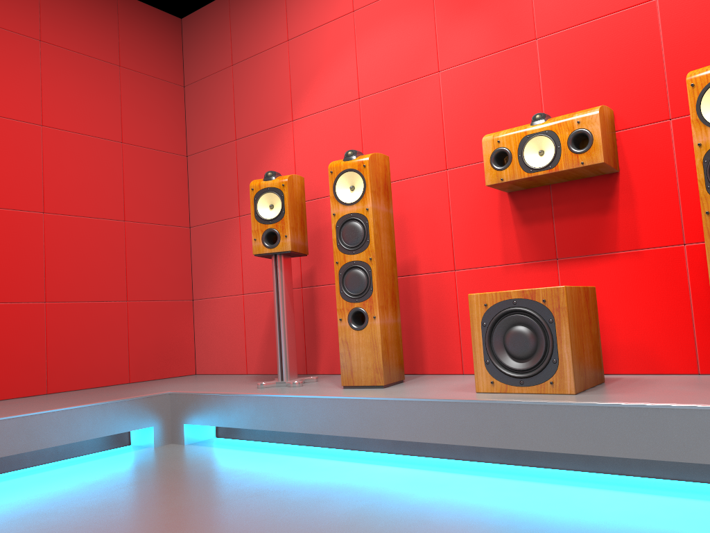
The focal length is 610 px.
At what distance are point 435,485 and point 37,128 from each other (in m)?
2.93

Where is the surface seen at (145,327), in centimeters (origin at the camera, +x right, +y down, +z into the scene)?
(-132, 38, 387)

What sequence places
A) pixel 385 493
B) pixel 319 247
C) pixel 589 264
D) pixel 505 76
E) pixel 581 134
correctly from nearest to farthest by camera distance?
pixel 385 493 → pixel 581 134 → pixel 589 264 → pixel 505 76 → pixel 319 247

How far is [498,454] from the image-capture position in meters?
2.20

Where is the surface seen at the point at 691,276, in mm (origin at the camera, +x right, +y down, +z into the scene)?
(1298, 39, 2371)

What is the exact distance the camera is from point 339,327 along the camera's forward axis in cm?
269

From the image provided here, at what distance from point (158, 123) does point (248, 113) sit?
26.3 inches

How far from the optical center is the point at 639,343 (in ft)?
8.12

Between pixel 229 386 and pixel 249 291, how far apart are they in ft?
2.87

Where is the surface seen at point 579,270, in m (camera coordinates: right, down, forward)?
(0.96, 0.02, 2.63)

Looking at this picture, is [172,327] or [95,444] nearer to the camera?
[95,444]

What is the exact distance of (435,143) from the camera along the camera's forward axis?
308cm

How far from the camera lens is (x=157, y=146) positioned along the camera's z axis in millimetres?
4084

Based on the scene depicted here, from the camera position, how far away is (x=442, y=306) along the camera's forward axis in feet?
9.92

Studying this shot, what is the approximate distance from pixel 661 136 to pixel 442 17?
1.24 m

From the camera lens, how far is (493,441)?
200 centimetres

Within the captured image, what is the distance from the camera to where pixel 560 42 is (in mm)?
2709

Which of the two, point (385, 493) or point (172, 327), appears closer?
point (385, 493)

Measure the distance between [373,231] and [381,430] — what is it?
2.76 ft

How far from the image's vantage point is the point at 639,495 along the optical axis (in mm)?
1728

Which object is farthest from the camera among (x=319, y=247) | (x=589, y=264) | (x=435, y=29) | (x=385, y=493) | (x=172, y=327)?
(x=172, y=327)

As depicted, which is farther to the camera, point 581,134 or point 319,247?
point 319,247

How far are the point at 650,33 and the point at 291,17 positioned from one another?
2.07m
